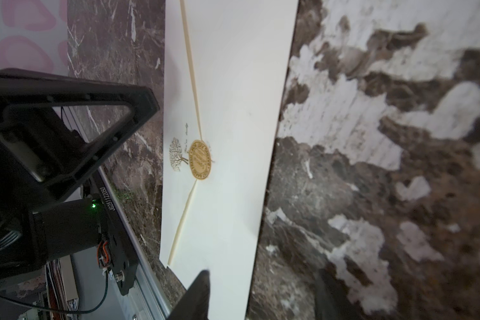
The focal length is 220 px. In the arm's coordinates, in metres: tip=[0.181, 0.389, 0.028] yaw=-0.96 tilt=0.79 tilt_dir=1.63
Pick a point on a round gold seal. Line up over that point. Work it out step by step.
Round gold seal: at (198, 151)
Spot straight below the gripper: (262, 283)
Error right in the image ≈ -0.072 m
Error up in the image ≈ 0.051 m
Image right, in the arm's axes = (cos(yaw), sin(yaw)) = (cos(-0.96), sin(-0.96)) = (0.574, -0.819)
Image up, in the arm's axes = (-sin(yaw), cos(yaw)) = (0.819, 0.574)
Move = error right × image right + error up × image up = -0.072 × (0.574, -0.819) + 0.051 × (0.819, 0.574) = (0.000, 0.088) m
Goal = tip + move = (0.181, 0.389) + (0.000, 0.088) = (0.181, 0.477) m
Length of the move = √(0.000² + 0.088²) = 0.088 m
Lined up to begin with (within 0.02 m)? 0.088 ≥ 0.02, so no
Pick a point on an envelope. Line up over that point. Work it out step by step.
Envelope: at (230, 8)
Spot straight below the gripper: (262, 283)
Error right in the image ≈ -0.033 m
Error up in the image ≈ 0.125 m
Image right, in the arm's axes = (cos(yaw), sin(yaw)) = (cos(-0.96), sin(-0.96)) = (0.574, -0.819)
Image up, in the arm's axes = (-sin(yaw), cos(yaw)) = (0.819, 0.574)
Move = error right × image right + error up × image up = -0.033 × (0.574, -0.819) + 0.125 × (0.819, 0.574) = (0.083, 0.099) m
Goal = tip + move = (0.181, 0.389) + (0.083, 0.099) = (0.264, 0.488) m
Length of the move = √(0.083² + 0.099²) = 0.129 m
Lined up to begin with (within 0.02 m)? 0.129 ≥ 0.02, so no
